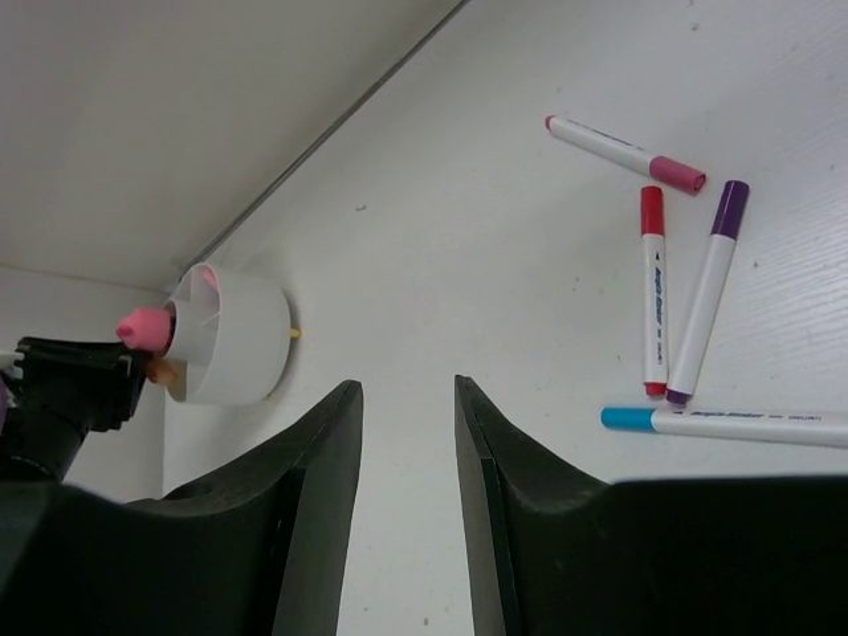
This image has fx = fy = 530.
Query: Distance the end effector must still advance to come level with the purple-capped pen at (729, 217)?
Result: 13.7 cm
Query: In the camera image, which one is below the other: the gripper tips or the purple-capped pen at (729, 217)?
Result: the gripper tips
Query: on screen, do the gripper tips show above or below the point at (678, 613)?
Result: above
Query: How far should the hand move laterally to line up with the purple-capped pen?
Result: 16.6 cm right
